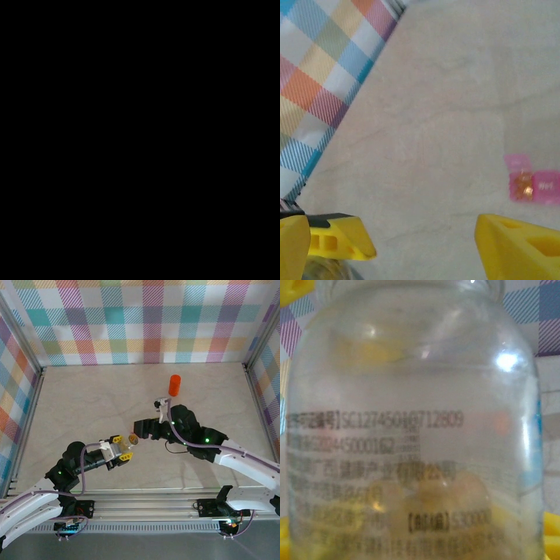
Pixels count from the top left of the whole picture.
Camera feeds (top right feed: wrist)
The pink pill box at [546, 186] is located 265 mm from the end effector's fingertips.
